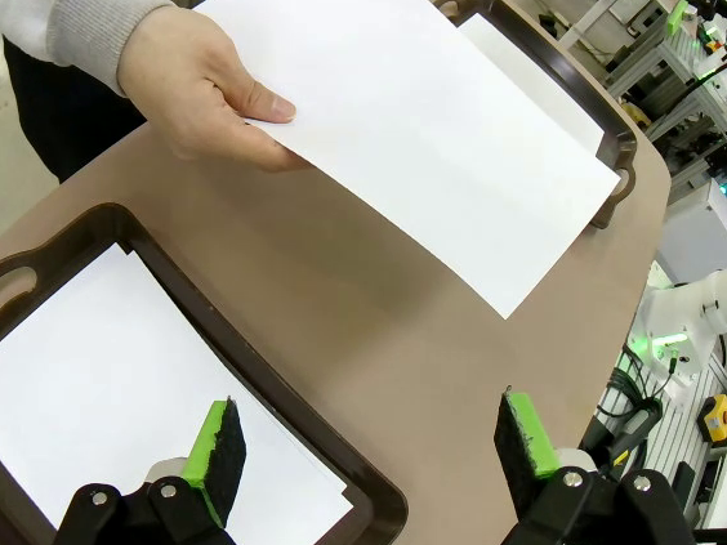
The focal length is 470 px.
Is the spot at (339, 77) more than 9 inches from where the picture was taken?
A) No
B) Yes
B
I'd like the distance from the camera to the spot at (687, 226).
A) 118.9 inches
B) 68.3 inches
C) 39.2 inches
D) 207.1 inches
B
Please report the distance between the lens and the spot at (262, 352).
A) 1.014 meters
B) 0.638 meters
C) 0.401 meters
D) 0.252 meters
C
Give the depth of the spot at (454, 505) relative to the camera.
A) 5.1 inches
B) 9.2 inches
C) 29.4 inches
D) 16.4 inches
D
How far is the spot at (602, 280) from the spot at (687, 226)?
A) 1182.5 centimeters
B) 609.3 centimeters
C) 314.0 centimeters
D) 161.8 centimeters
D
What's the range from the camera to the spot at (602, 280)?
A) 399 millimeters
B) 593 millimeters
B
